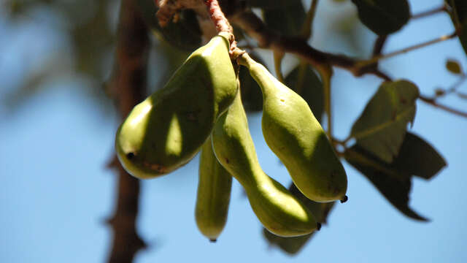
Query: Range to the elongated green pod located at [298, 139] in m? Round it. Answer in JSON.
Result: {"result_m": 0.30}
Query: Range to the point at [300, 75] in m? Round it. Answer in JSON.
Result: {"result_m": 0.48}
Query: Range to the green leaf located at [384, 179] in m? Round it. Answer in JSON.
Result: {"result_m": 0.45}
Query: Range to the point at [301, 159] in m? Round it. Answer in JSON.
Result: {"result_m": 0.30}
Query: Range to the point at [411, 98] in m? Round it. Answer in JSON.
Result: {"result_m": 0.41}
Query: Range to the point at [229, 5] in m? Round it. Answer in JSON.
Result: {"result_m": 0.40}
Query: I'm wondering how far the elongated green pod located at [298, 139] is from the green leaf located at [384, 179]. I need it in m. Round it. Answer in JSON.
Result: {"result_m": 0.16}
